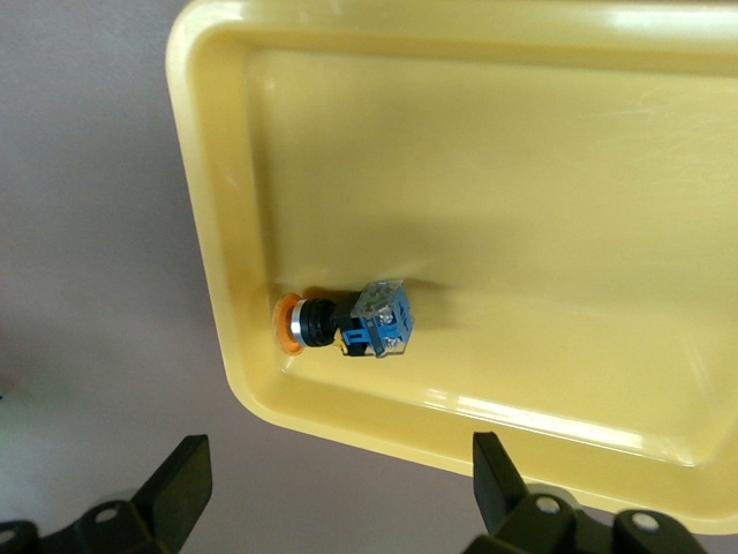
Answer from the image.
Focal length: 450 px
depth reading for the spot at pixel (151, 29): 23cm.
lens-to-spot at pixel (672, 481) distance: 27cm.
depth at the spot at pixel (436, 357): 29cm.
